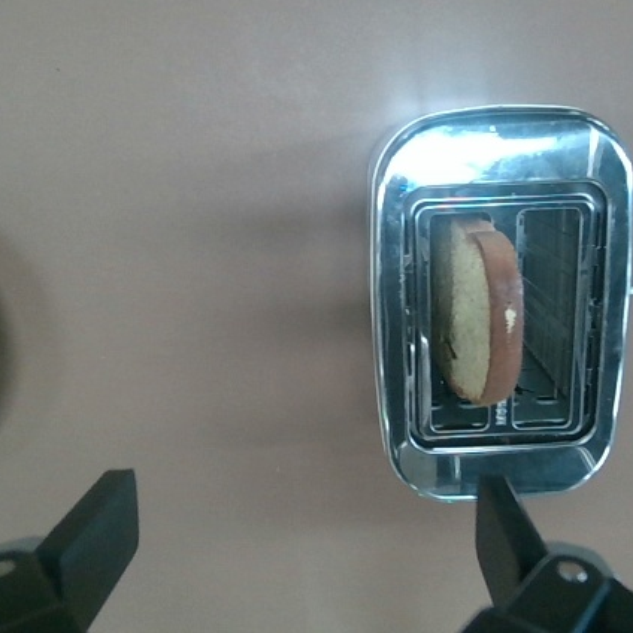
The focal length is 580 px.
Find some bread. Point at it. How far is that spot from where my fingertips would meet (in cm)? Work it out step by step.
Where the fingertips would meet: pixel (313, 487), depth ≈ 16.4 cm
Bread: pixel (475, 275), depth ≈ 31.5 cm
Forward = object depth - fingertip depth = 31.5 - 16.4 = 15.1 cm
Right of the fingertips ≈ 7.8 cm
Down from the fingertips ≈ -6.1 cm
Total distance = √(forward² + right² + down²) = √(15.1² + 7.8² + (-6.1)²) = 18.1 cm
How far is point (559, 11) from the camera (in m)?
0.48
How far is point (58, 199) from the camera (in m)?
0.52
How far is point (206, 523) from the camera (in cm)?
59.0
